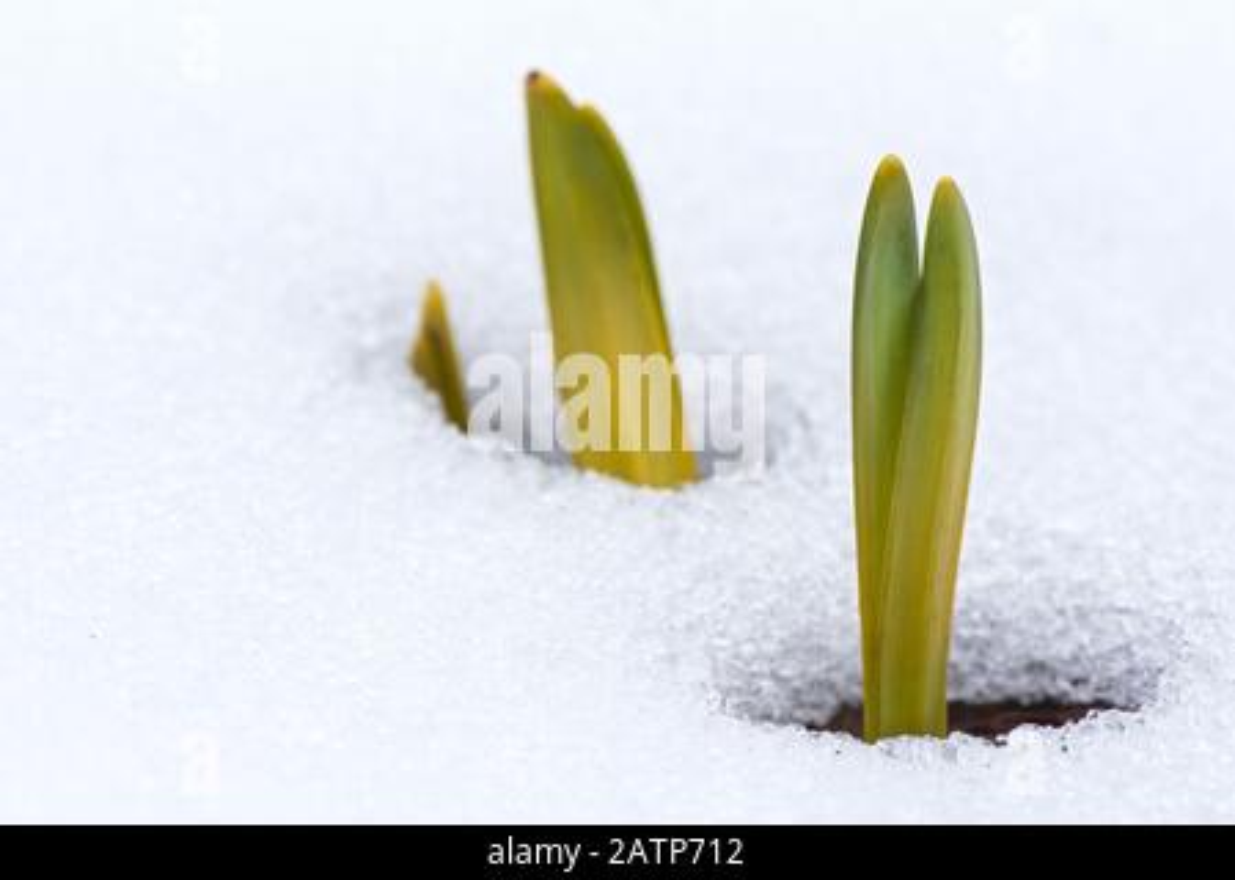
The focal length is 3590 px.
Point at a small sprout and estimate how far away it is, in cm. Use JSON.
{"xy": [914, 444], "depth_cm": 49.7}
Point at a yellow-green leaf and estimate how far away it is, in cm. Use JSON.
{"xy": [881, 394], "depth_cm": 49.7}
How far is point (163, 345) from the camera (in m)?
0.598
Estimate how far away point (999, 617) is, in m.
0.556
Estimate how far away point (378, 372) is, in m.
0.603
